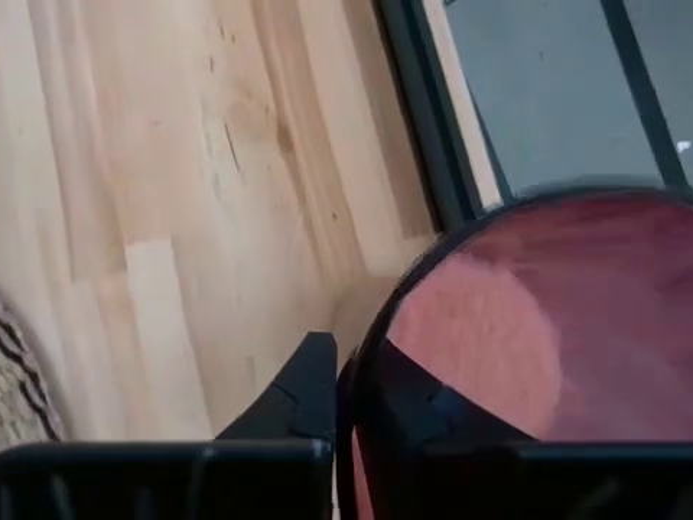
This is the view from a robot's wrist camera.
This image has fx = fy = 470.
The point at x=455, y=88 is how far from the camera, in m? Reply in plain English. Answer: Seen from the camera, the point at x=455, y=88 lies at a depth of 0.249 meters.
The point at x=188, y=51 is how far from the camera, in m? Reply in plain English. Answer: Seen from the camera, the point at x=188, y=51 lies at a depth of 0.236 meters.
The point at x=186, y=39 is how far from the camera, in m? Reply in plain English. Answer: Seen from the camera, the point at x=186, y=39 lies at a depth of 0.237 meters.
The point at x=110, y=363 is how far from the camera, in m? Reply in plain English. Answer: Seen from the camera, the point at x=110, y=363 lies at a depth of 0.207 meters.
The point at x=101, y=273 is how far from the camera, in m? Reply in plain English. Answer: Seen from the camera, the point at x=101, y=273 lies at a depth of 0.212 meters.
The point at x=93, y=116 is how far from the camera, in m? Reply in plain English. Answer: Seen from the camera, the point at x=93, y=116 lies at a depth of 0.222 meters.
